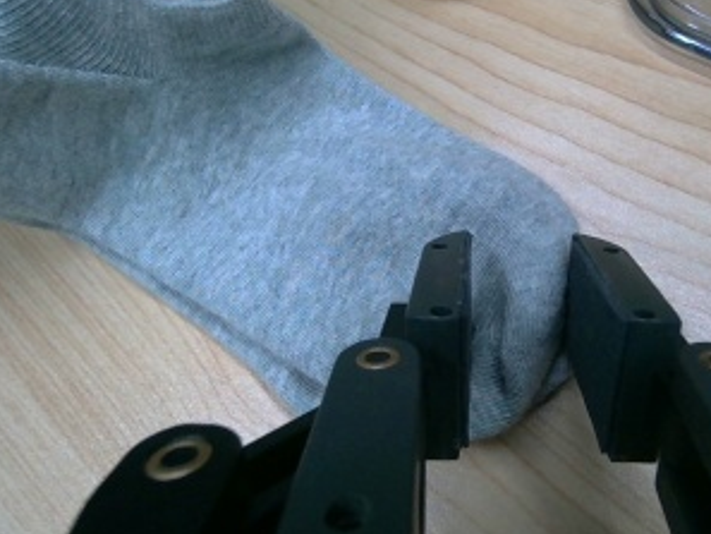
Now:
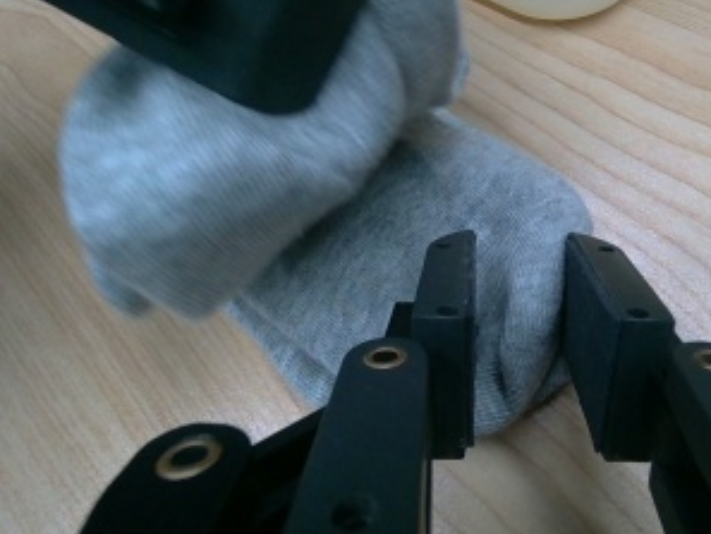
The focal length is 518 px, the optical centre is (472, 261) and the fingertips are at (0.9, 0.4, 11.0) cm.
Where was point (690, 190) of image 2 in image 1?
[563, 141]
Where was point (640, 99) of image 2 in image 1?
[519, 60]
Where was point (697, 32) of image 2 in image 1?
out of view
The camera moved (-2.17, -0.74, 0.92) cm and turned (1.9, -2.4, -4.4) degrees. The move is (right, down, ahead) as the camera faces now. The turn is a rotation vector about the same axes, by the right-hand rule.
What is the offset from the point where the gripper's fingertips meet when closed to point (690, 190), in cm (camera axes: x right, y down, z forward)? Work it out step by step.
Same point in image 1: (563, 141)
Lens distortion: small
With the camera's turn undone = (563, 141) rotated by (-1.9, 2.4, 4.4) degrees = (593, 166)
Shift in x = 593 - 690 = -97 px
Pixels from centre = 593 - 472 = 121 px
Depth = (focal length · move right - pixels from centre · move ahead) / shift = (518 · (-2.17) - 121 · 0.92) / (-97) = (-1124.06 - 111.32) / (-97) = -1235.38 / (-97) = 12.7 cm
Right of the camera = (x - centre x) · depth / focal length = (690 - 472) · 12.7 / 518 = 5.3 cm
Down from the camera = (y - centre y) · depth / focal length = (190 - 261) · 12.7 / 518 = -1.7 cm
Offset = (right, down, depth) - fingertips = (5.3, -1.7, 12.7) - (0.9, 0.4, 11.0) = (4.4, -2.1, 1.7) cm
Would closing now pinch that exact spot? no
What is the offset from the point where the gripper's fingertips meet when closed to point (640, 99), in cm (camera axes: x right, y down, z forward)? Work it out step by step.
Same point in image 1: (519, 60)
Lens distortion: small
With the camera's turn undone = (519, 60) rotated by (-1.9, 2.4, 4.4) degrees = (555, 83)
Shift in x = 555 - 640 = -85 px
Pixels from centre = 555 - 472 = 83 px
Depth = (focal length · move right - pixels from centre · move ahead) / shift = (518 · (-2.17) - 83 · 0.92) / (-85) = (-1124.06 - 76.36) / (-85) = -1200.42 / (-85) = 14.1 cm
Right of the camera = (x - centre x) · depth / focal length = (640 - 472) · 14.1 / 518 = 4.6 cm
Down from the camera = (y - centre y) · depth / focal length = (99 - 261) · 14.1 / 518 = -4.4 cm
Offset = (right, down, depth) - fingertips = (4.6, -4.4, 14.1) - (0.9, 0.4, 11.0) = (3.7, -4.8, 3.1) cm
Would closing now pinch that exact spot? no
